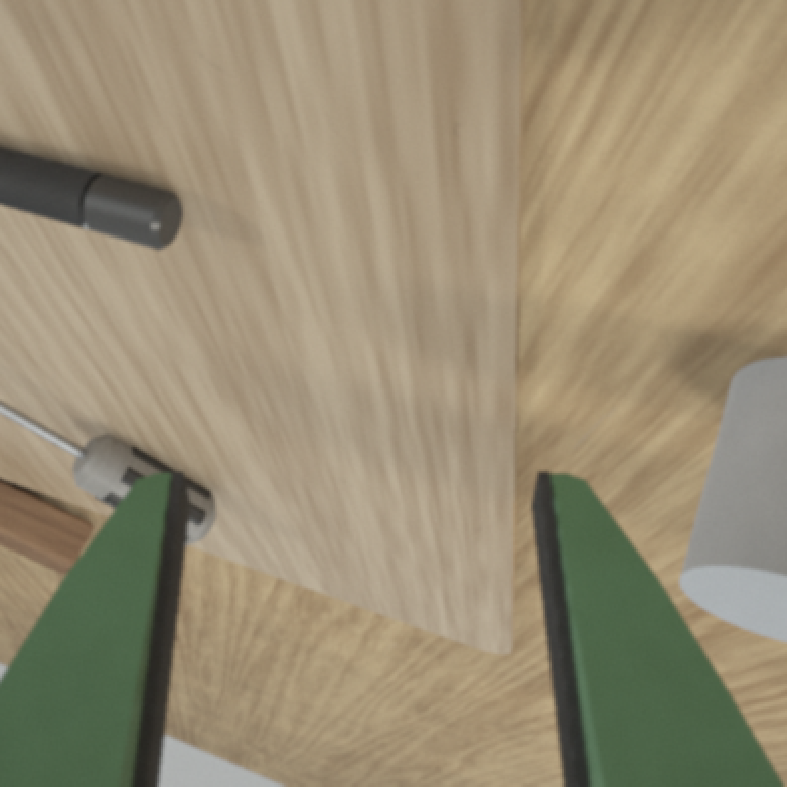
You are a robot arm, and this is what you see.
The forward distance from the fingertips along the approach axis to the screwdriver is 11.7 centimetres.
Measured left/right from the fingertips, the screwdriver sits 7.3 centimetres left.
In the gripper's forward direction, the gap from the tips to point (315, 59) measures 5.7 centimetres.
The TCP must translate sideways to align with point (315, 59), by 0.6 centimetres left.
